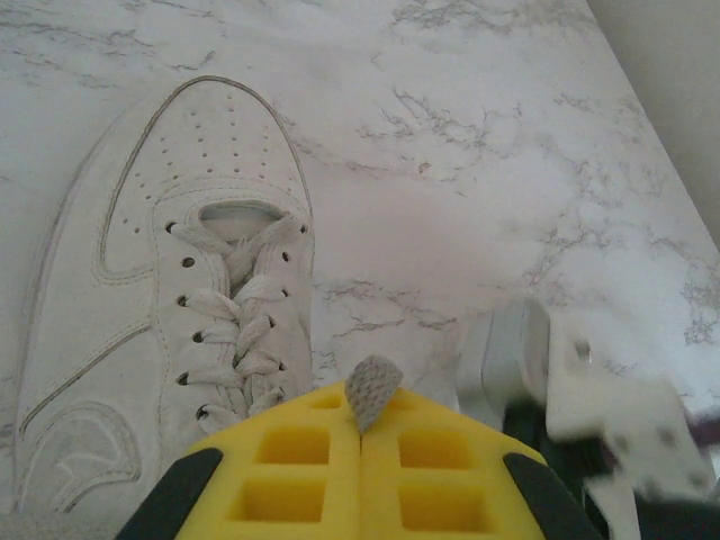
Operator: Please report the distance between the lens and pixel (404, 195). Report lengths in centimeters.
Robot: Pixel (404, 195) sits 28.4 centimeters from the camera.
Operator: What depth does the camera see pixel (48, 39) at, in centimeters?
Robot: The camera sees pixel (48, 39) at a depth of 20.1 centimeters.
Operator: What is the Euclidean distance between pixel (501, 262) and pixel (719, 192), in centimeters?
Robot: Pixel (719, 192) lies at a distance from pixel (501, 262) of about 43.4 centimeters.
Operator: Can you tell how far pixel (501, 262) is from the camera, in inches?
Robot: From the viewpoint of this photo, pixel (501, 262) is 12.2 inches away.
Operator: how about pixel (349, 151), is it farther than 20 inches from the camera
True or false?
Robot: False.
